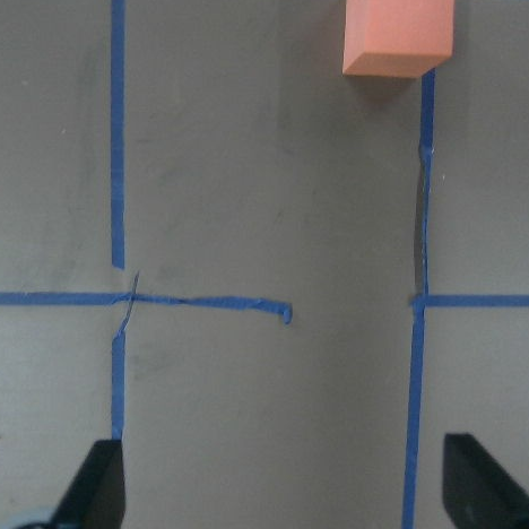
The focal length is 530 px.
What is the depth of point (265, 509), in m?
0.43
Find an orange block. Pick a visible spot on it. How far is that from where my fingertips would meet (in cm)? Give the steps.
Where the fingertips would meet: pixel (279, 448), depth ≈ 16.0 cm
Orange block: pixel (398, 36), depth ≈ 34.2 cm
Ahead = object depth − fingertip depth = 34.2 − 16.0 = 18.2 cm
Right of the fingertips ≈ 9.1 cm
Down from the fingertips ≈ -20.3 cm
Straight-line distance = √(ahead² + right² + down²) = √(18.2² + 9.1² + (-20.3)²) = 28.7 cm
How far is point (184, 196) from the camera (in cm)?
40.3
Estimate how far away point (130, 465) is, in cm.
42.0
